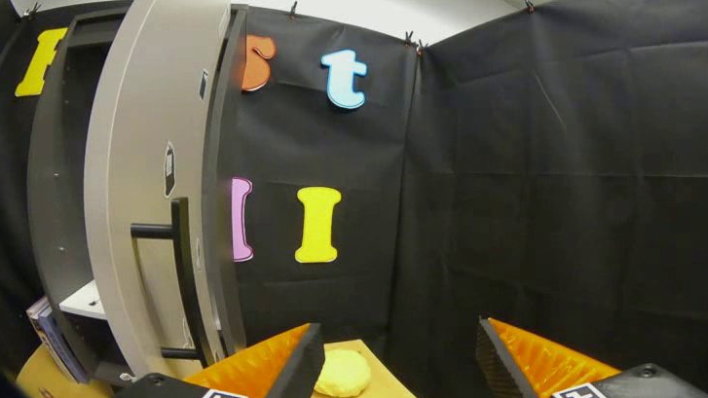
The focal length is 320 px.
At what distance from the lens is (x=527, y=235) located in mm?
734

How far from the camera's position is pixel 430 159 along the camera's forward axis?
3.789 ft

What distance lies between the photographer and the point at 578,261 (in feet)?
1.918

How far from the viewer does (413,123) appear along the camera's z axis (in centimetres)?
125.1

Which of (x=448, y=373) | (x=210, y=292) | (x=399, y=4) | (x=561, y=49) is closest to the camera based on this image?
(x=210, y=292)

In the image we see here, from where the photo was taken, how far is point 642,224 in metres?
0.445

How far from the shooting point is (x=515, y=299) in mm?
750

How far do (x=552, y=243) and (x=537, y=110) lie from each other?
0.408m

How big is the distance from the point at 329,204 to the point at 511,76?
0.806 m

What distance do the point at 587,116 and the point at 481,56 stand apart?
0.482 metres

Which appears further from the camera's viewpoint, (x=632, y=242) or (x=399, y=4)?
(x=399, y=4)

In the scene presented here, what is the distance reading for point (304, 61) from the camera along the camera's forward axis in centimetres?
105.1

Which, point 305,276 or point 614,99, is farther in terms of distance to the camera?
point 305,276

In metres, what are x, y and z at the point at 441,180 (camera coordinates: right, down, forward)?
(0.320, -0.076, 1.103)

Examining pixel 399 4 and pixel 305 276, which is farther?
pixel 399 4

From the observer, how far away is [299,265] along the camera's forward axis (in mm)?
1134

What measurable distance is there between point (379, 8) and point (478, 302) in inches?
66.06

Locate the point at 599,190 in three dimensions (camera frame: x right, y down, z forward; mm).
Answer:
(550, -16, 545)

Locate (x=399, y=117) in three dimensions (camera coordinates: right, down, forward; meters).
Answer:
(0.186, -0.387, 1.246)

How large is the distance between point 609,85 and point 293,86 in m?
0.994

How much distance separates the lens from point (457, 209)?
1.005 meters

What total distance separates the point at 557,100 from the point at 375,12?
3.989ft

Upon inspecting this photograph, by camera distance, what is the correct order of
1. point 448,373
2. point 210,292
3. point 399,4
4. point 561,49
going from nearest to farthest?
1. point 210,292
2. point 561,49
3. point 448,373
4. point 399,4
